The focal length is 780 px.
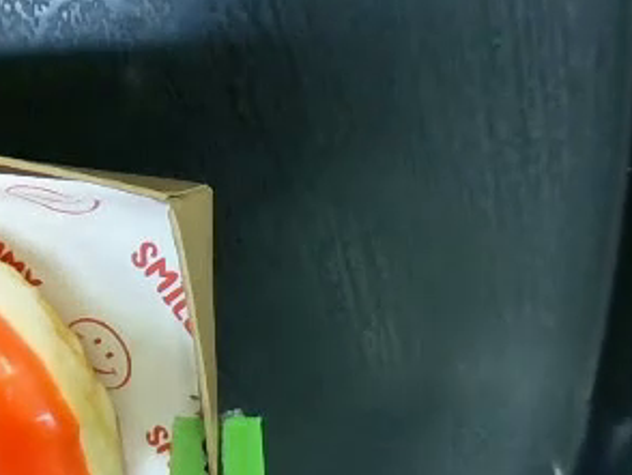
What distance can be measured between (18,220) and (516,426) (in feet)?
0.56

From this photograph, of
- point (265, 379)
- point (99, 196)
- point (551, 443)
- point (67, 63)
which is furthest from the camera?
point (551, 443)

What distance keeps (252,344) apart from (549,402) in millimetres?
98

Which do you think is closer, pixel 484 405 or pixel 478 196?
pixel 478 196

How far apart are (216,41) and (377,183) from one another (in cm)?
5.4

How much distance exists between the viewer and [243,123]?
0.610ft

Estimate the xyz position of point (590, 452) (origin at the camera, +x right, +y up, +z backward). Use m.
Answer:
(0.093, -0.070, -0.243)

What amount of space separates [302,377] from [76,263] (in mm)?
98

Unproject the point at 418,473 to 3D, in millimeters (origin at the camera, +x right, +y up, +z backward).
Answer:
(35, -76, -244)

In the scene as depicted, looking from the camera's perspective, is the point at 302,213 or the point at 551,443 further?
the point at 551,443

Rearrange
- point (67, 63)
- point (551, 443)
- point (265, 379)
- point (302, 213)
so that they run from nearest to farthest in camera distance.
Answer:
point (67, 63) < point (302, 213) < point (265, 379) < point (551, 443)

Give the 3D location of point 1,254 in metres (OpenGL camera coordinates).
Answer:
(-0.059, -0.003, -0.139)

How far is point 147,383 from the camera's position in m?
0.15

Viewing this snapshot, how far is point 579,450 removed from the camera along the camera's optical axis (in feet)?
0.81

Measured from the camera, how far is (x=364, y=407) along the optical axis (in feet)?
0.75

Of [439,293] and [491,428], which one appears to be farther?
[491,428]

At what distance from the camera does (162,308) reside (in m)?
0.14

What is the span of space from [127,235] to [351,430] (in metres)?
0.12

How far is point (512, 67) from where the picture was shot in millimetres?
188

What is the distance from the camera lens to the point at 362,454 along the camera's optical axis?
23.8 cm

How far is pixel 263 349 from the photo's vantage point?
215 mm

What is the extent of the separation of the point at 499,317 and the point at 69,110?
0.428 ft

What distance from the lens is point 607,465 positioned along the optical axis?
0.24 m
